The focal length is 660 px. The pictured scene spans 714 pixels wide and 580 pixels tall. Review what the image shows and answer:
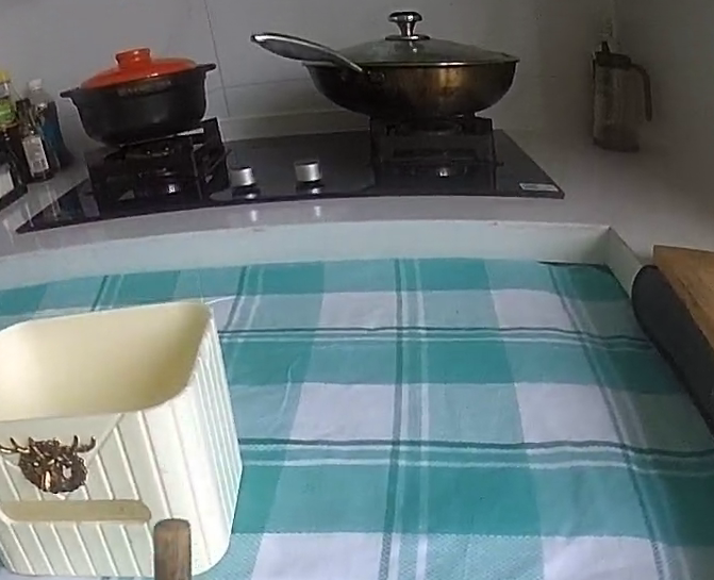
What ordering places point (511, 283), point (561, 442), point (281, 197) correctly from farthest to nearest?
point (281, 197)
point (511, 283)
point (561, 442)

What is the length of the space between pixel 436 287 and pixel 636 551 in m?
0.383

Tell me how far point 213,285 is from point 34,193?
1.903 feet

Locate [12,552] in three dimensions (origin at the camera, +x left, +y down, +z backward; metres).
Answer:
(0.215, 0.161, -0.344)

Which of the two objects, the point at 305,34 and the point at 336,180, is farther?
the point at 305,34

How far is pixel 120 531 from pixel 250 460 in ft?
0.446

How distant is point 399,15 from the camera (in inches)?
37.33

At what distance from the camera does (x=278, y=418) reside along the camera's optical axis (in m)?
0.505

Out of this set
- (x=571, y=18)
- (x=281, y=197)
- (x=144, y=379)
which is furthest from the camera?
(x=571, y=18)

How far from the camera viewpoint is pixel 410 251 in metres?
0.760

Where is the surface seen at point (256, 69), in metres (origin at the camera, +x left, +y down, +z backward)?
(0.169, -0.441, -1.242)

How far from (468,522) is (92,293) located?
0.547 metres

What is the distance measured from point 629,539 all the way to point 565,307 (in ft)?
1.063

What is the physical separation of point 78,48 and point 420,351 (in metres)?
1.036

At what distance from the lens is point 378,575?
358mm

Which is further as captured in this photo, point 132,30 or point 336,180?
point 132,30

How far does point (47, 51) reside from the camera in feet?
3.985

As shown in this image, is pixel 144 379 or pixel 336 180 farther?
pixel 336 180

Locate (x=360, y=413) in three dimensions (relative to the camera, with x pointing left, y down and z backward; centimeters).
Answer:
(-0.3, 9.6, -51.0)

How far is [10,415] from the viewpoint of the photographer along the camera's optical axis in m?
0.397

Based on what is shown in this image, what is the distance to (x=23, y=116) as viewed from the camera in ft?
3.814

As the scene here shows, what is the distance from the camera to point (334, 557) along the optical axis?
373 millimetres

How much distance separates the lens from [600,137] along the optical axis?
45.29 inches
